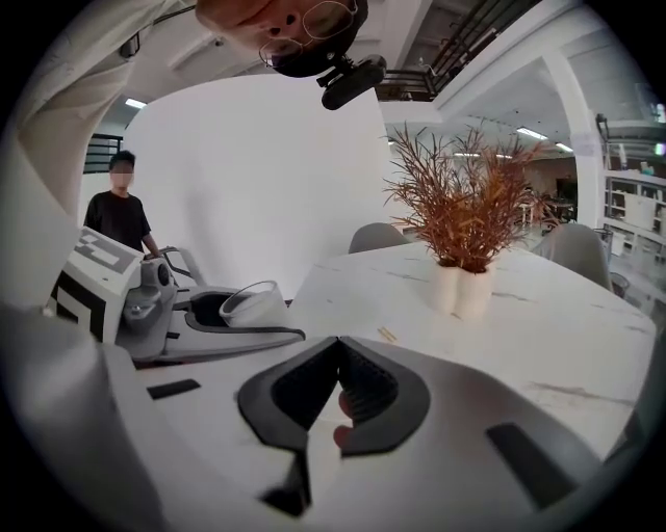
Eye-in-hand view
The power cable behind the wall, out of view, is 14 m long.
Q1. Which of pixel (470,285) and pixel (398,289) is at the greater distance from the camera? Reply in plain English.
A1. Pixel (398,289) lies farther out.

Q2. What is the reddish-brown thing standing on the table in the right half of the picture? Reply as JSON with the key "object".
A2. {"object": "plant"}

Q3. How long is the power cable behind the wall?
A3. 14 m

Q4. Give me the range from the camera to pixel (392,327). In m, please. Reply in plain English.
A4. I'd estimate 0.223 m.

Q5. pixel (374,373) vs the pale vase at (472,293), which is further away
Reply in plain English.
A5. The pale vase at (472,293), by depth.

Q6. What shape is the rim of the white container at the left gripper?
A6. Round

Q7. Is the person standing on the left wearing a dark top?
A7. Yes, they are.

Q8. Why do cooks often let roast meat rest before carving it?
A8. Resting helps the meat keep more of its juices when it is cut.

